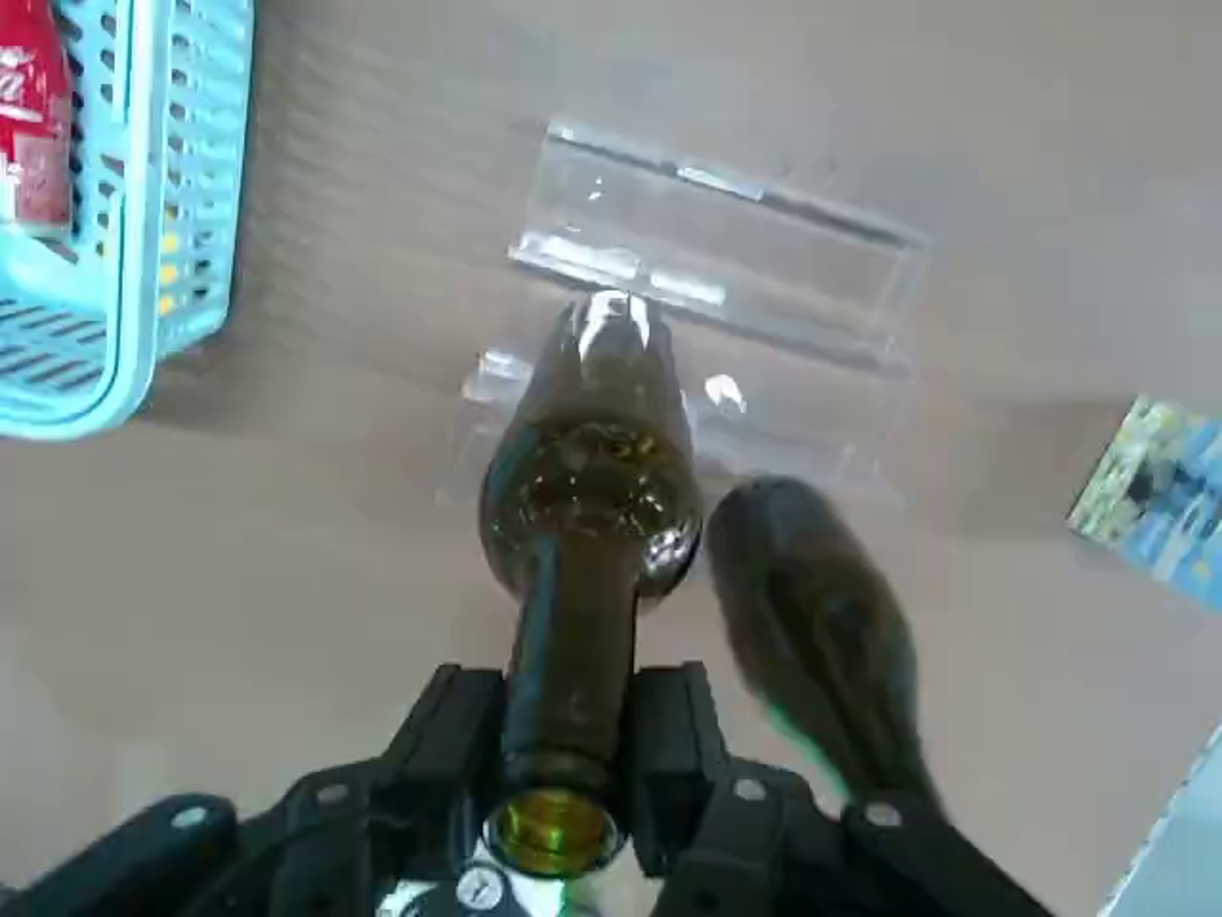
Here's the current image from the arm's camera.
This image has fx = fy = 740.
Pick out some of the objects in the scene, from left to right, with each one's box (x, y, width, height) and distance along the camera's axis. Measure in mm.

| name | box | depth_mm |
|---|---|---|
| light blue plastic basket | [0, 0, 254, 439] | 367 |
| colorful printed box | [1069, 397, 153, 212] | 565 |

